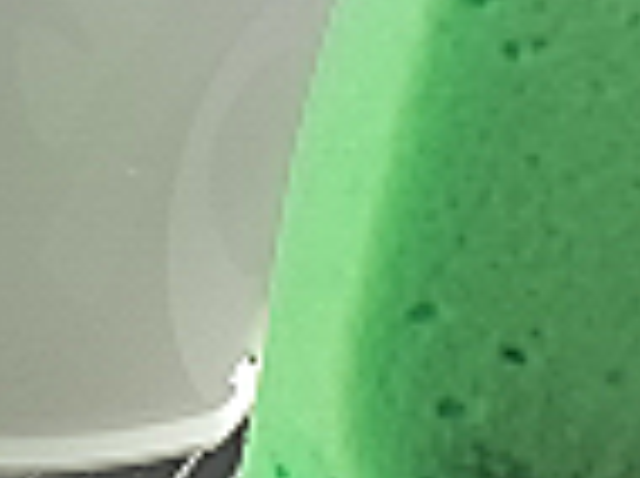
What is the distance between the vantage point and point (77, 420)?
1.104 feet

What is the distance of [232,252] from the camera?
14.05 inches

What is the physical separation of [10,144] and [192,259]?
115mm

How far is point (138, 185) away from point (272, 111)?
0.09 m

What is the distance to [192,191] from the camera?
0.34m

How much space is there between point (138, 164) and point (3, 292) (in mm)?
99

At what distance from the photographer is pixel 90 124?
30.3 cm

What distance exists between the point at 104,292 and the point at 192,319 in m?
0.05

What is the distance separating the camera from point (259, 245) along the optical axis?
1.174 feet

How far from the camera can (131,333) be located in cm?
34.5

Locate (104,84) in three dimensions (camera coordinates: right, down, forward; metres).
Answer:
(-0.109, -0.079, 0.296)

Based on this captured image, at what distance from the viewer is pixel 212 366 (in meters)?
0.36

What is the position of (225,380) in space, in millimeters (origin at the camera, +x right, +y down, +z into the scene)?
(-59, 88, 365)

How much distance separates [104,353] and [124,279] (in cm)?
4.5

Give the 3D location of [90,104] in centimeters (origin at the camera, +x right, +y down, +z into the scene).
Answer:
(-11.7, -6.9, 29.8)

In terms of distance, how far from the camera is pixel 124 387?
1.139 feet

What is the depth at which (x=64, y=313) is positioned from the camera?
32.6 centimetres

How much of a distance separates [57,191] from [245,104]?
111 millimetres
